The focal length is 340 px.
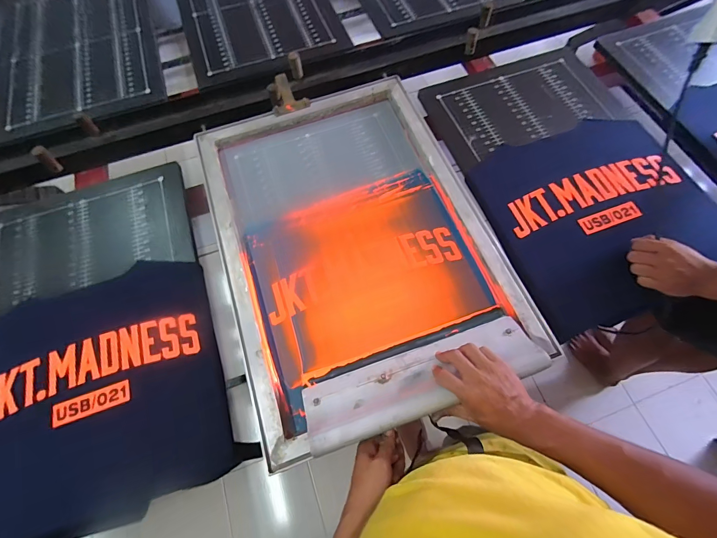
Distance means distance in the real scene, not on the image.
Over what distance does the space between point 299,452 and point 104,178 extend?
71.5 centimetres

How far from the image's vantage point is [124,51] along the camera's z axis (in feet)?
2.77

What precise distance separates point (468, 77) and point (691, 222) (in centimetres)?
56.6

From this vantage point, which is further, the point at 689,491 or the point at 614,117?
the point at 614,117

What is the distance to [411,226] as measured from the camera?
25.23 inches

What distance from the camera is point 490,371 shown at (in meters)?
0.44

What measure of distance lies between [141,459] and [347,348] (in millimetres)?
361

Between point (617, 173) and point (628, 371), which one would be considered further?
point (628, 371)

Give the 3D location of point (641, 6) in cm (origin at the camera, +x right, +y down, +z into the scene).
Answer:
(68.7, -63.7, 82.1)

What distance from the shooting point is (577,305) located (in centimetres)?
118.8

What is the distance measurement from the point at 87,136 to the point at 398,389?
31.96 inches

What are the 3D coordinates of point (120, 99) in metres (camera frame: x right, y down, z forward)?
(-0.538, -0.382, 0.764)

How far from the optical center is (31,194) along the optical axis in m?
1.22

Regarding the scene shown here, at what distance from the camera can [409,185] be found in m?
0.67

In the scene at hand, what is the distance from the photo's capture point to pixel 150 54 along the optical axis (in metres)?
0.84

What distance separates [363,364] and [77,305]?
1.690 ft

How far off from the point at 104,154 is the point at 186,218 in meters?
0.28

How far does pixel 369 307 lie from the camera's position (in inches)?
22.60

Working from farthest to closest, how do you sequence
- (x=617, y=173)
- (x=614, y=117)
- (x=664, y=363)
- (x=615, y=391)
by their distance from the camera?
(x=615, y=391)
(x=664, y=363)
(x=614, y=117)
(x=617, y=173)

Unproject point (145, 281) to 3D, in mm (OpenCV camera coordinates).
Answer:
(-386, 23, 615)

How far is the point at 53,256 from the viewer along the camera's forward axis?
631mm

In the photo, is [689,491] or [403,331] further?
[403,331]

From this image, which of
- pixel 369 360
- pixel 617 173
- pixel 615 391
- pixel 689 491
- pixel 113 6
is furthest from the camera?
pixel 615 391
